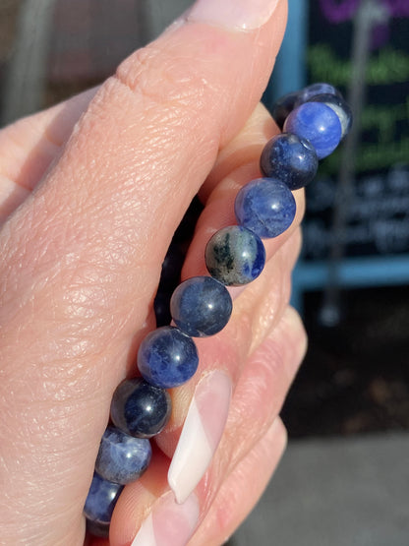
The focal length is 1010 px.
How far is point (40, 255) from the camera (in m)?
0.128
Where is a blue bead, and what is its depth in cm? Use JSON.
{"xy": [167, 357], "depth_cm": 13.1}
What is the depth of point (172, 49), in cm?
13.8
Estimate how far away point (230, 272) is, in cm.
13.2
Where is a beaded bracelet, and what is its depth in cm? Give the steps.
Pixel: (209, 296)
Endpoints: (87, 524), (331, 88)
Size in the image = √((331 − 87)² + (524 − 88)²) = 500 px
Physical size ≈ 6.7 cm
Depth = focal length × physical size / size in the image = 1010 × 6.7 / 500 = 13.5 cm
